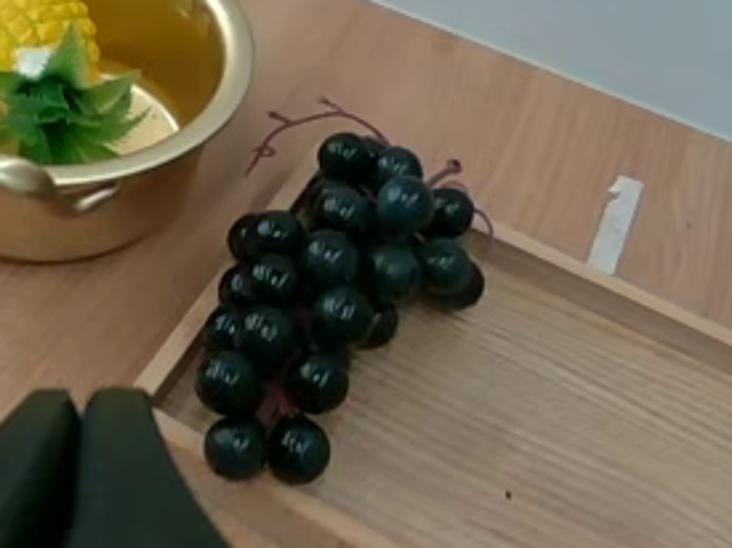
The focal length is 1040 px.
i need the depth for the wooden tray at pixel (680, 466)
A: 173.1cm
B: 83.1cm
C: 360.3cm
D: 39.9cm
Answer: D
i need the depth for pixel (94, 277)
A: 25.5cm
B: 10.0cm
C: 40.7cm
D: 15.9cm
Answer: C
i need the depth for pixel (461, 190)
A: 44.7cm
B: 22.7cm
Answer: A
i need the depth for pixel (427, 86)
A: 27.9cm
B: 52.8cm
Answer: B
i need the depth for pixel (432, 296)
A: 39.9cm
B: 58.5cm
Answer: A
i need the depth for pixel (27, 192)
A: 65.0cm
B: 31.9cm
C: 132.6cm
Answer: B
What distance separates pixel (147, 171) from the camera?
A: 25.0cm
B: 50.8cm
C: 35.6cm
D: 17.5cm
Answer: C
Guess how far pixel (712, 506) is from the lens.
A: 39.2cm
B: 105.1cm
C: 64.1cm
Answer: A
